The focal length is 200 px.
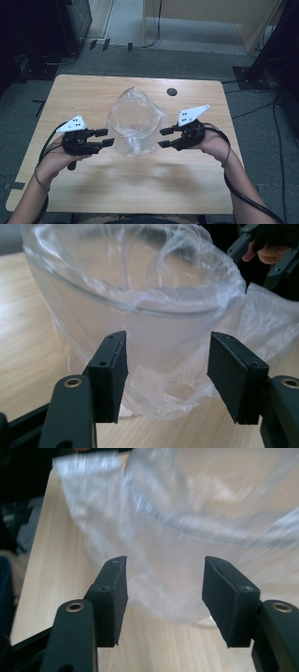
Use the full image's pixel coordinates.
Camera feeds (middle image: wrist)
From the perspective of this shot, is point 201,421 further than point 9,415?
Yes

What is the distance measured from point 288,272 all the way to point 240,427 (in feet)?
0.611

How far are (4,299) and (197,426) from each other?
1.096 ft

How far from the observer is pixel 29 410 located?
208mm

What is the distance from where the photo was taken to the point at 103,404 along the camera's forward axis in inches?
2.95

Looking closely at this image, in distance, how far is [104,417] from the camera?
76mm

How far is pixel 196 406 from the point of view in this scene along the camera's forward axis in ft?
0.840

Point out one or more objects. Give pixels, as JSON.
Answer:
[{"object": "bag-covered bowl", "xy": [139, 294]}]

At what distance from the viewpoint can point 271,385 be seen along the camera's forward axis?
6.7 cm

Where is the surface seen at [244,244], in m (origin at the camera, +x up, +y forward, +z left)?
(0.103, 0.225, -0.106)

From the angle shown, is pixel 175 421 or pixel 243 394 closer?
pixel 243 394

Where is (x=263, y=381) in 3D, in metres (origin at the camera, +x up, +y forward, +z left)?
(-0.016, 0.071, -0.040)

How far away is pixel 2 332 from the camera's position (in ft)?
0.875

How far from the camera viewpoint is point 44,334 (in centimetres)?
28.2

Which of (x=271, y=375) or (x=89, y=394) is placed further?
(x=271, y=375)

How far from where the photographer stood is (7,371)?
231 mm

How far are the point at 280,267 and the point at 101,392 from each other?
0.200 m

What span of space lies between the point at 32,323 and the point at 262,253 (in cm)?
33.3
